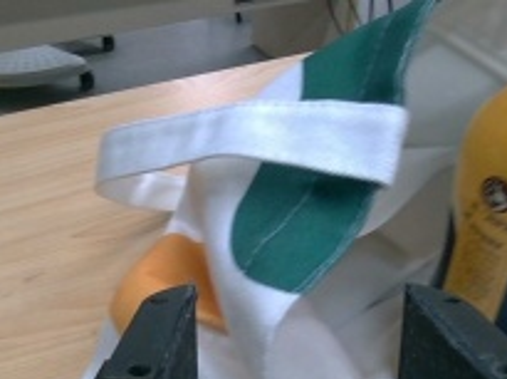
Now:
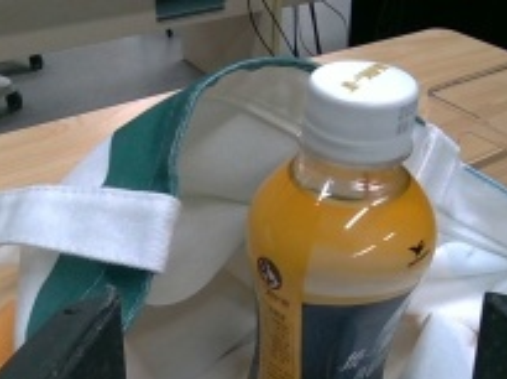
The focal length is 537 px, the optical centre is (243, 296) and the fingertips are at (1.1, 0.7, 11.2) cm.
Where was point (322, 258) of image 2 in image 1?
out of view
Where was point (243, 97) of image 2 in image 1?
[447, 25]
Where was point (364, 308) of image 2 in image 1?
out of view
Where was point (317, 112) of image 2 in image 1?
out of view
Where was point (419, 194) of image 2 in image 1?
out of view
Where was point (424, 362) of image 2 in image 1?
out of view
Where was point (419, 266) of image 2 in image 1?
out of view
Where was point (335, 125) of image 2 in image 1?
out of view
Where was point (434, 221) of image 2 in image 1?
out of view
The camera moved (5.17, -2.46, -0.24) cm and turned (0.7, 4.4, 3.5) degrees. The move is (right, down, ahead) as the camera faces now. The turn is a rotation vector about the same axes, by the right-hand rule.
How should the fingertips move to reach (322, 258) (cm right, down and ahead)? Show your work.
In image 1: out of view, so can't triangulate
Depth by eye ≈ 15.0 cm
Right of the camera = (x - centre x) · depth / focal length = (322 - 243) · 15.0 / 537 = 2.2 cm
Down from the camera = (y - centre y) · depth / focal length = (258 - 296) · 15.0 / 537 = -1.1 cm
Offset = (right, down, depth) - fingertips = (2.2, -1.1, 15.0) - (1.1, 0.7, 11.2) = (1.1, -1.8, 3.8) cm
Would the fingertips close on that exact spot? no
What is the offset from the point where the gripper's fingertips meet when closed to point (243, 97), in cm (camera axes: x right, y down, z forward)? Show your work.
In image 1: (447, 25)
Lens distortion: small
With the camera's turn undone = (447, 25) rotated by (-0.7, -4.4, -3.5) degrees = (384, 29)
Disparity in x = 384 - 243 = 141 px
Pixels from centre = 384 - 243 = 141 px
Depth = (focal length · move right - pixels from centre · move ahead) / disparity = (537 · 5.17 - 141 · (-0.24)) / 141 = (2776.29 - (-33.84)) / 141 = 2810.13 / 141 = 19.9 cm
Right of the camera = (x - centre x) · depth / focal length = (243 - 243) · 19.9 / 537 = 0.0 cm
Down from the camera = (y - centre y) · depth / focal length = (97 - 296) · 19.9 / 537 = -7.4 cm
Offset = (right, down, depth) - fingertips = (0.0, -7.4, 19.9) - (1.1, 0.7, 11.2) = (-1.1, -8.1, 8.7) cm
Would the fingertips close on that exact spot? no
